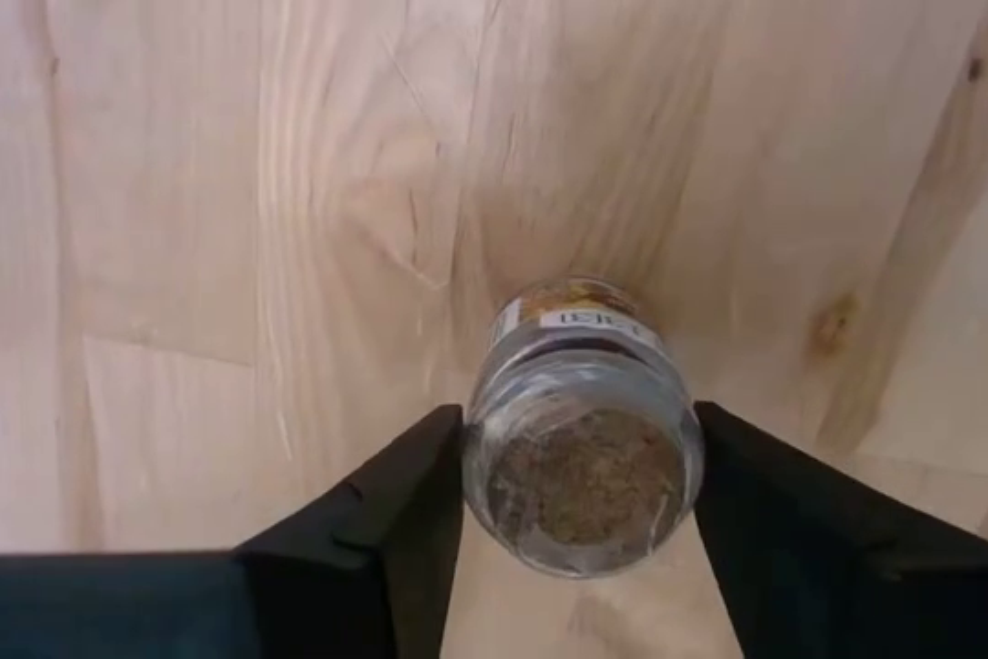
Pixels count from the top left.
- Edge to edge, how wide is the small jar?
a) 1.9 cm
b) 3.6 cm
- b
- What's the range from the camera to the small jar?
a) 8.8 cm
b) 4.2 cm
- a
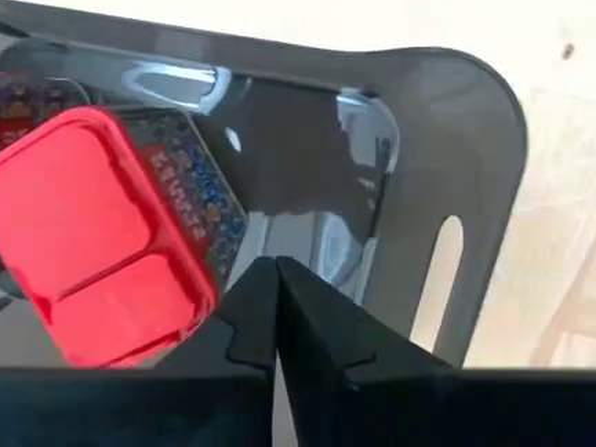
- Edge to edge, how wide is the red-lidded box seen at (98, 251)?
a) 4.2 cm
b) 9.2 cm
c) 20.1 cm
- a
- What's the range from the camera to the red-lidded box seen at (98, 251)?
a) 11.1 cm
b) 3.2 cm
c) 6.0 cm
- a
